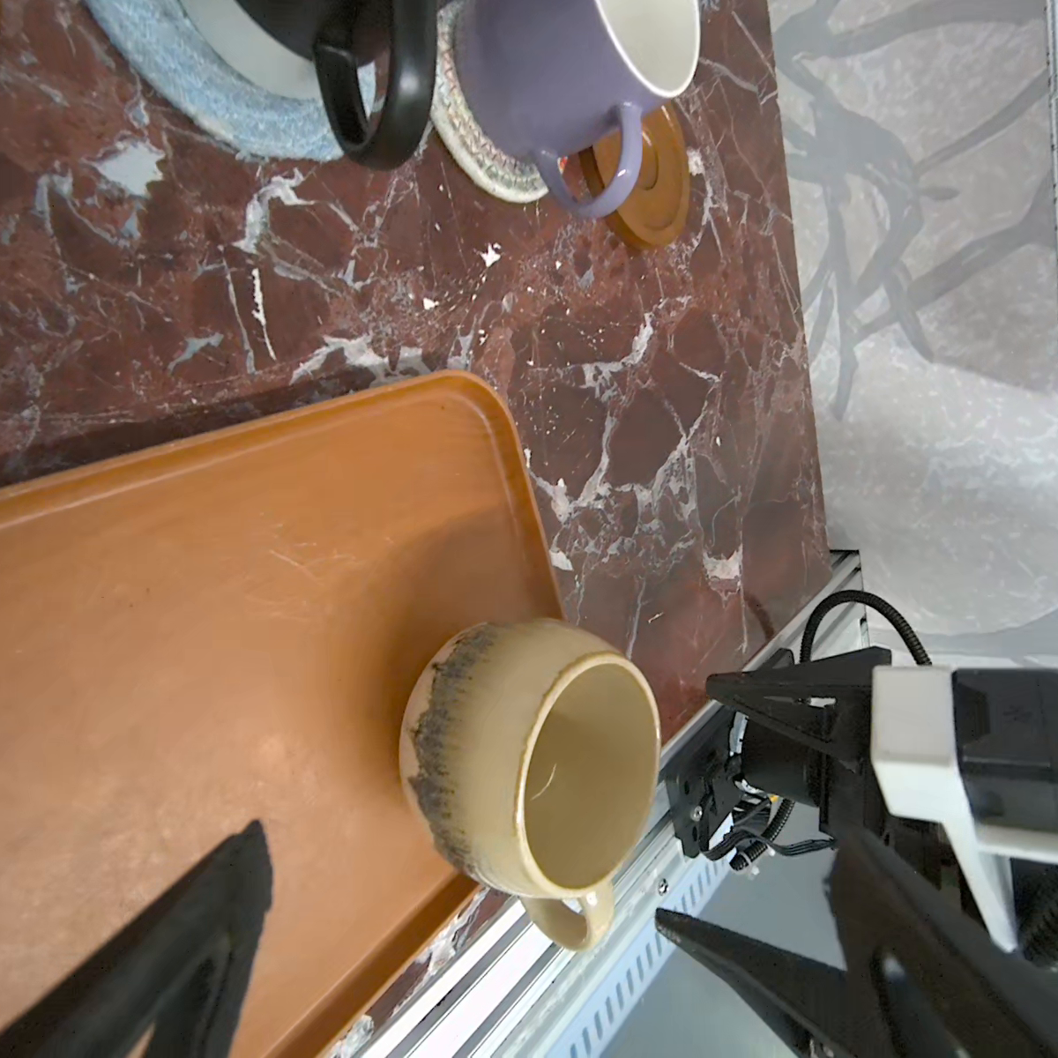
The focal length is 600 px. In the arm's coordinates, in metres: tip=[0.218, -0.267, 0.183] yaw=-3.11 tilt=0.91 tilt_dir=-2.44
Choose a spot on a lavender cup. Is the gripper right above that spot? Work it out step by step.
Lavender cup: pixel (565, 68)
Going straight down, the gripper lands at: (204, 698)
Gap right in the picture ≈ 0.113 m
Gap up in the picture ≈ 0.243 m
Picture right, in the arm's axes = (cos(yaw), sin(yaw)) = (cos(-3.11), sin(-3.11)) = (-1.000, -0.032)
Picture up, in the arm's axes = (-sin(yaw), cos(yaw)) = (0.032, -1.000)
Move = gap right × picture right + gap up × picture up = 0.113 × (-1.000, -0.032) + 0.243 × (0.032, -1.000) = (-0.105, -0.247) m
Goal = tip + move = (0.218, -0.267) + (-0.105, -0.247) = (0.113, -0.514) m
Distance to move = √((-0.105)² + (-0.247)²) = 0.268 m
Lined up (within 0.02 m)? 0.268 ≥ 0.02, so no
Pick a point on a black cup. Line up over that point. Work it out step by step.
Black cup: pixel (313, 34)
Going straight down, the gripper lands at: (204, 698)
Gap right in the picture ≈ 0.012 m
Gap up in the picture ≈ 0.207 m
Picture right, in the arm's axes = (cos(yaw), sin(yaw)) = (cos(-3.11), sin(-3.11)) = (-1.000, -0.032)
Picture up, in the arm's axes = (-sin(yaw), cos(yaw)) = (0.032, -1.000)
Move = gap right × picture right + gap up × picture up = 0.012 × (-1.000, -0.032) + 0.207 × (0.032, -1.000) = (-0.005, -0.207) m
Goal = tip + move = (0.218, -0.267) + (-0.005, -0.207) = (0.213, -0.474) m
Distance to move = √((-0.005)² + (-0.207)²) = 0.207 m
Lined up already (within 0.02 m)? 0.207 ≥ 0.02, so no
